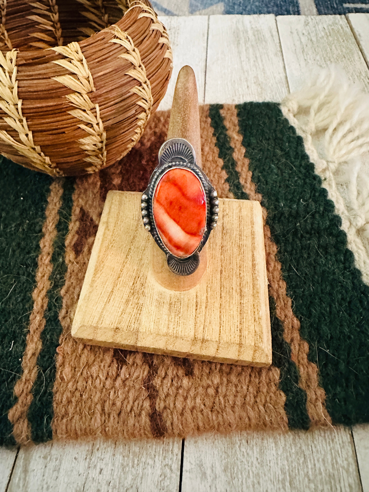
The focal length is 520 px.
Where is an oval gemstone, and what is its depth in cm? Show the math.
Location: (180, 211)
Endpoints: (177, 168), (183, 256)
Size in the image = √((183 - 177)² + (256 - 168)²) = 88 px
Actual size ≈ 3.1 cm
Distance = focal length × actual size / size in the image = 520 × 3.1 / 88 = 18.3 cm
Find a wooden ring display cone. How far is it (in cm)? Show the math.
Location: (170, 297)
Endpoints: (180, 71), (182, 354)
Size in the image = √((182 - 180)² + (354 - 71)²) = 283 px
Actual size ≈ 11.1 cm
Distance = focal length × actual size / size in the image = 520 × 11.1 / 283 = 20.4 cm
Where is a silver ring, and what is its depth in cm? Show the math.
Location: (180, 206)
Endpoints: (175, 138), (184, 274)
Size in the image = √((184 - 175)² + (274 - 138)²) = 136 px
Actual size ≈ 4.8 cm
Distance = focal length × actual size / size in the image = 520 × 4.8 / 136 = 18.4 cm
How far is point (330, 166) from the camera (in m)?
0.256
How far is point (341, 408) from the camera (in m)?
0.196
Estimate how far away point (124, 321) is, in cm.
19.8
